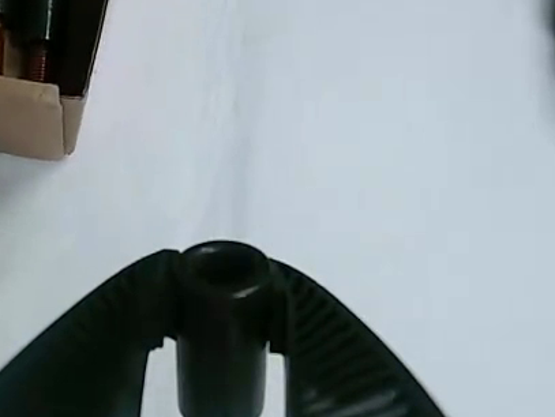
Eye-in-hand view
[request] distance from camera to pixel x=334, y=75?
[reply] In this image, the depth of pixel x=334, y=75 is roughly 29.8 centimetres.
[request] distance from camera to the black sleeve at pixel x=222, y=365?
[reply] In this image, the depth of the black sleeve at pixel x=222, y=365 is roughly 12.8 centimetres.
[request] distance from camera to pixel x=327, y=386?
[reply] In this image, the depth of pixel x=327, y=386 is roughly 9.6 centimetres.
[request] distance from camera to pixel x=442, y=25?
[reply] In this image, the depth of pixel x=442, y=25 is roughly 32.6 centimetres.
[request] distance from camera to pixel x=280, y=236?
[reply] In this image, the depth of pixel x=280, y=236 is roughly 26.7 centimetres.
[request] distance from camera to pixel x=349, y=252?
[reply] In this image, the depth of pixel x=349, y=252 is roughly 27.5 centimetres.
